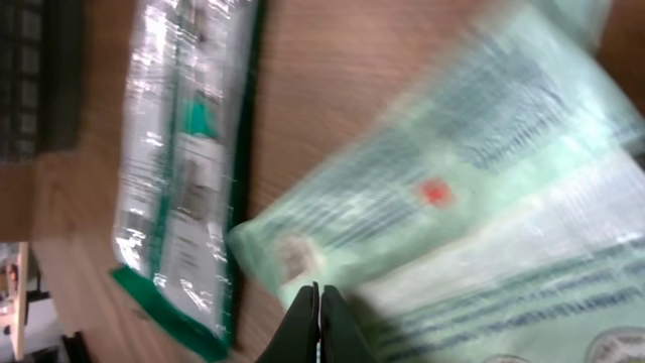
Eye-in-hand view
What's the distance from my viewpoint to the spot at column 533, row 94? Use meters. 0.083 meters
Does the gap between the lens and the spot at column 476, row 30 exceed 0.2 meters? Nope
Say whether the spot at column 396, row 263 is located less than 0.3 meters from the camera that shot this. Yep
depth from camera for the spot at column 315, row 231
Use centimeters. 13.2 centimeters
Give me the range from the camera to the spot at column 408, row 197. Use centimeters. 10.6 centimeters
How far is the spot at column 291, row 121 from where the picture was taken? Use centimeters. 14.8 centimeters
